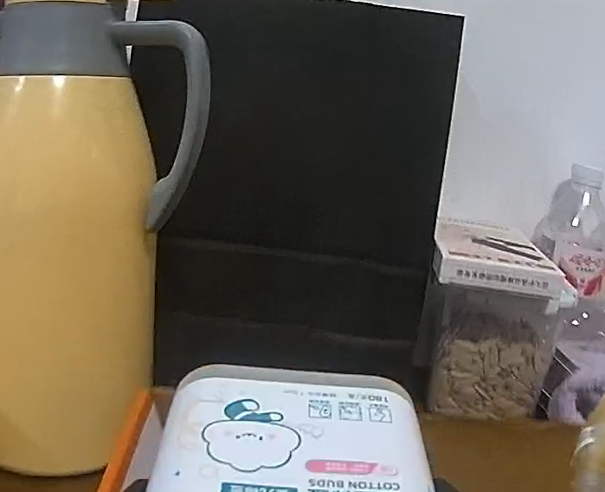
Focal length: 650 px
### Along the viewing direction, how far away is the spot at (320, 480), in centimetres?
11.2 cm from the camera.

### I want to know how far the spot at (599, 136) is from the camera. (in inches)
It's 23.0 in away.

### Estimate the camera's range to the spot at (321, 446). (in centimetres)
Approximately 12.0 cm.

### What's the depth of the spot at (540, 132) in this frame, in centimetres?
About 58.6 cm from the camera.

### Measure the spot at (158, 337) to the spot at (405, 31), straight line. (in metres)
Approximately 0.307 m.

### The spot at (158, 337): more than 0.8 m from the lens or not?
no

